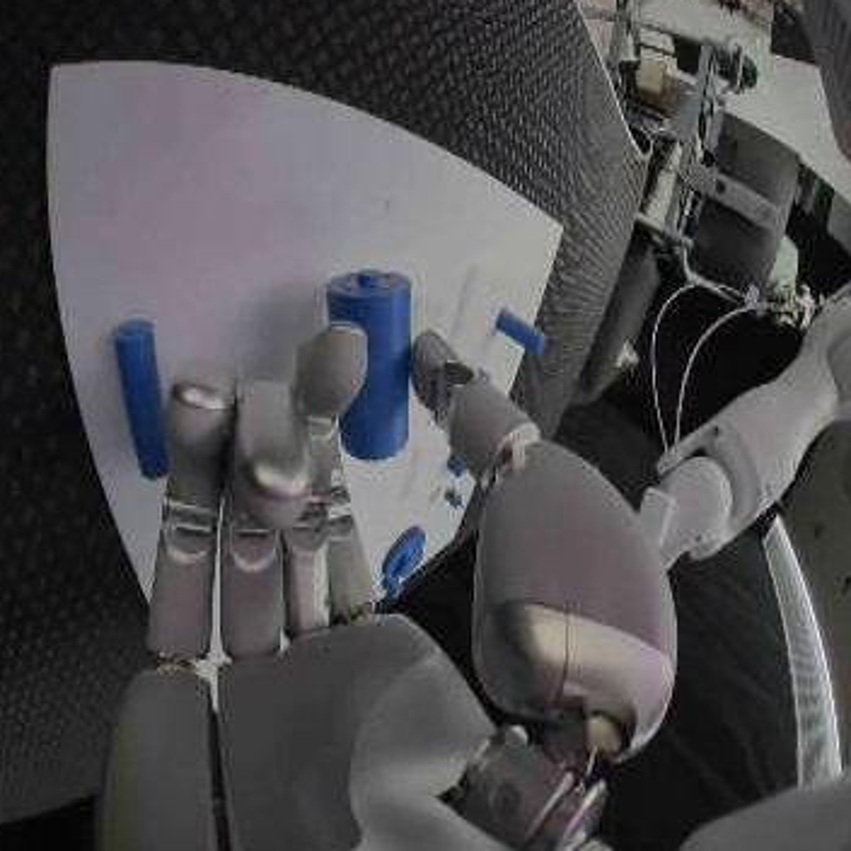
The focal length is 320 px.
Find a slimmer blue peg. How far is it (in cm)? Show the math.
Location: (139, 397)
Endpoints: (131, 323), (151, 478)
Size in the image = sqrt((151 - 131)^2 + (478 - 323)^2) = 156 px
Physical size ≈ 4.9 cm
Depth = focal length * physical size / size in the image = 320 * 4.9 / 156 = 10.1 cm
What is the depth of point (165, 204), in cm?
8.6
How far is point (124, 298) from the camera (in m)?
0.090
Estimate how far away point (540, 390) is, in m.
0.453
